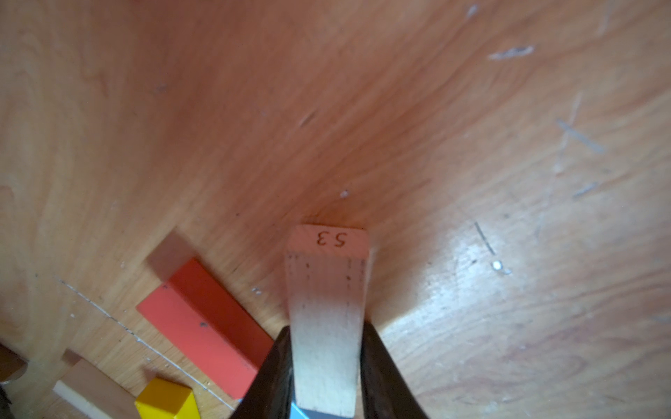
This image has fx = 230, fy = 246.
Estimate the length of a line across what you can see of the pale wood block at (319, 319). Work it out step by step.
Physical span: about 2.4 cm
Edges: (290, 317), (362, 324)
Apparent span = sqrt((362 - 290)^2 + (324 - 317)^2) = 72 px
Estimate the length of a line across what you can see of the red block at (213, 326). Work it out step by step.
Physical span: about 3.4 cm
Edges: (185, 355), (238, 303)
Apparent span = sqrt((238 - 185)^2 + (355 - 303)^2) = 74 px
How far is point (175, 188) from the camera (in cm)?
9.1
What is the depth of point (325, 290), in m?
0.071
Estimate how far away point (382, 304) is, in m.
0.089
